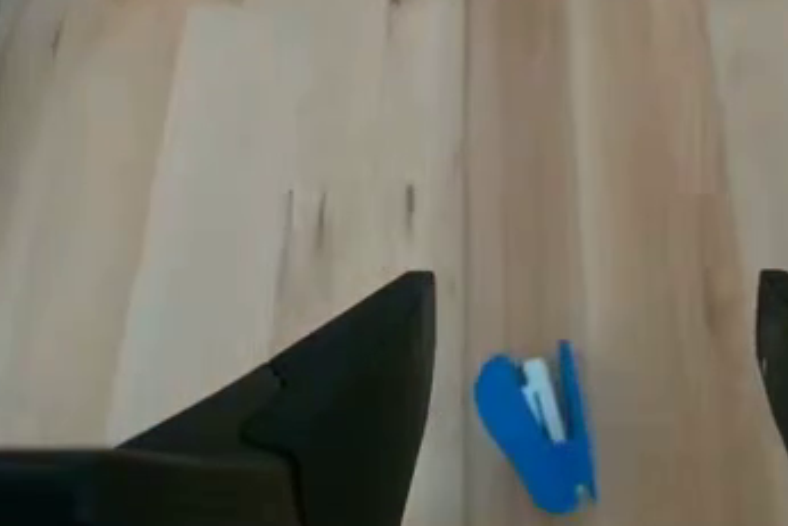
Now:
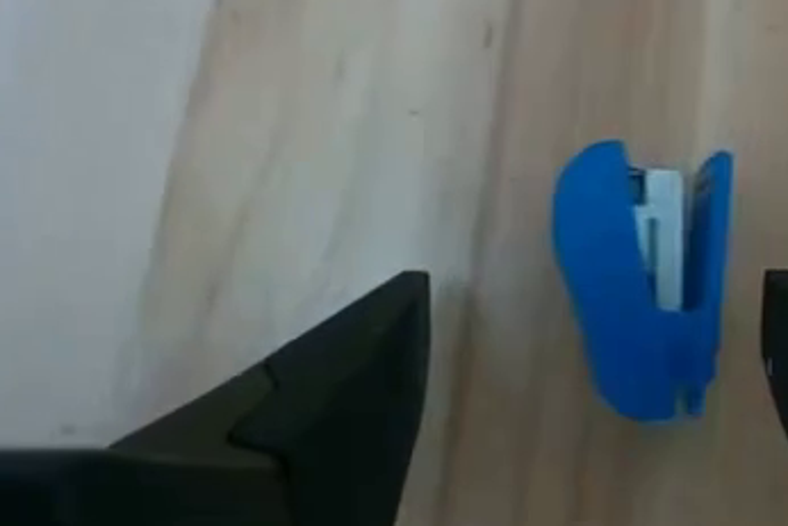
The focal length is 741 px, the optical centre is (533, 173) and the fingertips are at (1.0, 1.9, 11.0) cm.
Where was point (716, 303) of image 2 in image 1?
[584, 433]
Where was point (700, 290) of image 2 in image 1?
[573, 426]
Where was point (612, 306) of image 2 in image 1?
[524, 445]
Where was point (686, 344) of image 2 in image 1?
[574, 461]
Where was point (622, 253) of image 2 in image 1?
[522, 415]
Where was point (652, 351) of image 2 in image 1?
[554, 468]
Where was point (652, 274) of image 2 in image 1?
[543, 423]
